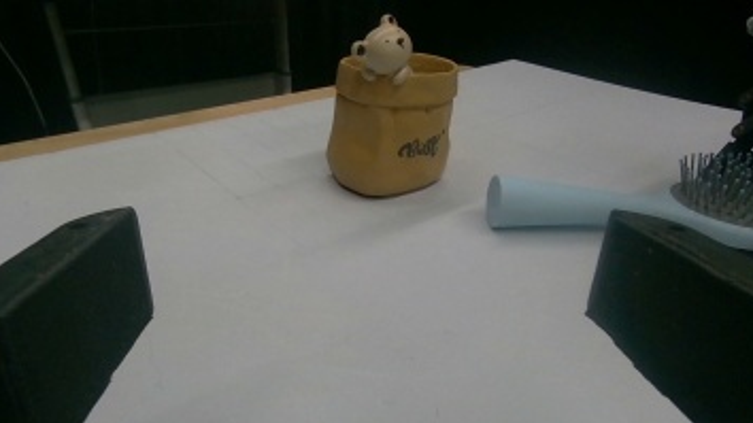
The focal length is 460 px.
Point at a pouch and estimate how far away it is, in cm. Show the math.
Pixel: (390, 132)
Endpoints: (335, 118), (447, 131)
Span in the image = √((447 - 335)² + (131 - 118)²) = 113 px
Physical span ≈ 7.3 cm
Depth = focal length × physical span / span in the image = 460 × 7.3 / 113 = 29.7 cm
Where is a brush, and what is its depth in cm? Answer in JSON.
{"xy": [577, 200], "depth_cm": 27.1}
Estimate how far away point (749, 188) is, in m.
0.267
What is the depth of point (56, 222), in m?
0.270
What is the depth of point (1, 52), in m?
1.297
